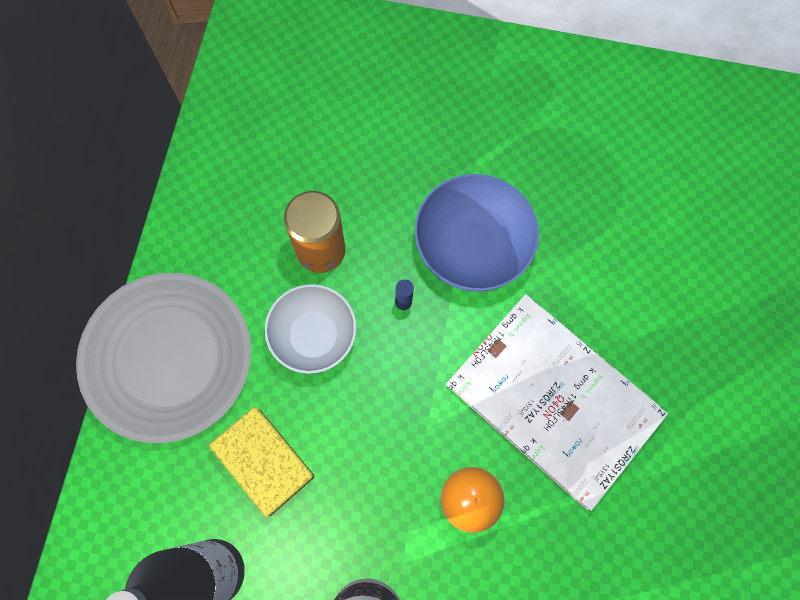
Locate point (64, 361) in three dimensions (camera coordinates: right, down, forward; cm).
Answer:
(-58.5, 10.7, 124.6)

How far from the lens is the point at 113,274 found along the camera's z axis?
1.373m

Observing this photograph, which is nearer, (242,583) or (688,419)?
(242,583)

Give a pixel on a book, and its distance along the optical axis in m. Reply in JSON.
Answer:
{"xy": [557, 401], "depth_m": 0.888}

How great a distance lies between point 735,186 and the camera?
3.242 feet

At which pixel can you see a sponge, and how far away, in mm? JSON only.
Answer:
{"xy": [261, 461], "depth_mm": 849}

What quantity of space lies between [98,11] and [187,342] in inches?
23.57

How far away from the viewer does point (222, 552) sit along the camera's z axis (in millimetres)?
780

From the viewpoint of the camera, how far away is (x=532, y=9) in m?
1.017

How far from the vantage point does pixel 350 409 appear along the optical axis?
2.943 ft

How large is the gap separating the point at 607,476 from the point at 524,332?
0.201 m

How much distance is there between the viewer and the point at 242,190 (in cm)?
97.4

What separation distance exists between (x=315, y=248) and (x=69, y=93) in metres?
0.544

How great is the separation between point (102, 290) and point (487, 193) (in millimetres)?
788

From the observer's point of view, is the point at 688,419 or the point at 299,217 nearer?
the point at 299,217

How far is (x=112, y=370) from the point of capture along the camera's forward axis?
2.946ft

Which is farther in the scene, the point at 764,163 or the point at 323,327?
the point at 764,163

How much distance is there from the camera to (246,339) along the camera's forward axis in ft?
2.943

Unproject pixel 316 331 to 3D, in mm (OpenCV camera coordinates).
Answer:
(-107, 41, 919)
